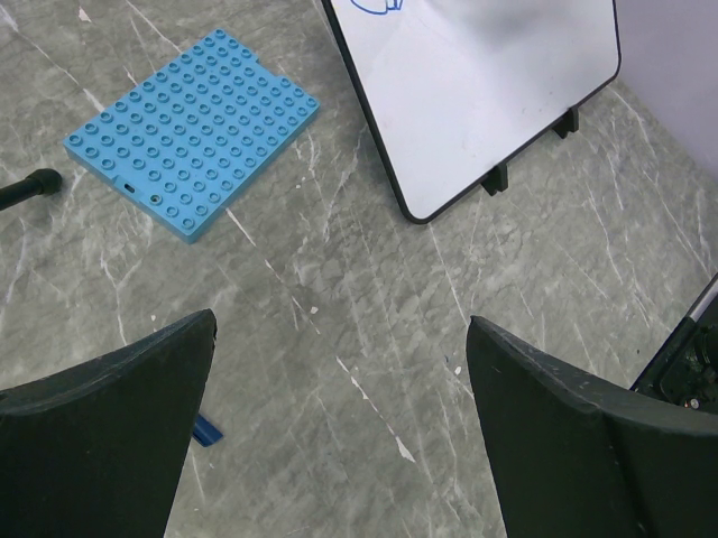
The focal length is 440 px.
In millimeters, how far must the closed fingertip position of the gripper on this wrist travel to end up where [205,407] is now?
227

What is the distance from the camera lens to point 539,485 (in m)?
0.091

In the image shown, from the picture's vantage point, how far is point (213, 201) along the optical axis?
14.37 inches

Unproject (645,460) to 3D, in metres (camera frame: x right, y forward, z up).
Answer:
(0.038, 0.057, -0.025)

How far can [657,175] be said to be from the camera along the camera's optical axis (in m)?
0.585

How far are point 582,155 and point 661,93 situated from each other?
0.637ft

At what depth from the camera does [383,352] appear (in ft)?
1.265

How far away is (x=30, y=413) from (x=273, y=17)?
20.27 inches

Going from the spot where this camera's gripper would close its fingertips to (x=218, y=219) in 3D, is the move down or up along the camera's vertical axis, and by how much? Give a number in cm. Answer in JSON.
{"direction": "up", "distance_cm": 6.4}

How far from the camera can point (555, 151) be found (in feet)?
1.771

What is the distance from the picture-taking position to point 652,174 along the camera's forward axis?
22.89 inches

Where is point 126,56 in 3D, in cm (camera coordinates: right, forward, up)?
(-21.9, 41.2, 20.4)

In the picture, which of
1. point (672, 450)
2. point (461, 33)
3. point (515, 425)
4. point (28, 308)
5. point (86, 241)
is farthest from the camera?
point (461, 33)

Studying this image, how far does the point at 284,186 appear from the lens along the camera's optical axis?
0.413 meters

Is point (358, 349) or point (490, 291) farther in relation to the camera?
point (490, 291)

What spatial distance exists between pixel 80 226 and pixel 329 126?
24.7 cm

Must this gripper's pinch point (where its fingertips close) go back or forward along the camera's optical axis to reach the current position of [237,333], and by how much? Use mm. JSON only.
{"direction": "forward", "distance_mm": 206}

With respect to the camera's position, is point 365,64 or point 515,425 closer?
point 515,425

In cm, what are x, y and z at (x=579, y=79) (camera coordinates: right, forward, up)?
(26.4, 51.8, 23.0)

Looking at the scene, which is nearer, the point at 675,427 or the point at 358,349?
the point at 675,427

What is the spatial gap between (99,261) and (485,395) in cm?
32.5

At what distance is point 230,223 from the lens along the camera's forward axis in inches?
15.17

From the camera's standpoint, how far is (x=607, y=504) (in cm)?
6.8

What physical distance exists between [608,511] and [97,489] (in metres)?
0.091

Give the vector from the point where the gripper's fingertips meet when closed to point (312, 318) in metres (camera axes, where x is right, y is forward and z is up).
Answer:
(-0.033, 0.228, -0.023)

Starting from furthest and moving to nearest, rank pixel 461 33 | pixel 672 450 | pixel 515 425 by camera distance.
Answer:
1. pixel 461 33
2. pixel 515 425
3. pixel 672 450

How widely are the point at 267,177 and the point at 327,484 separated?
270mm
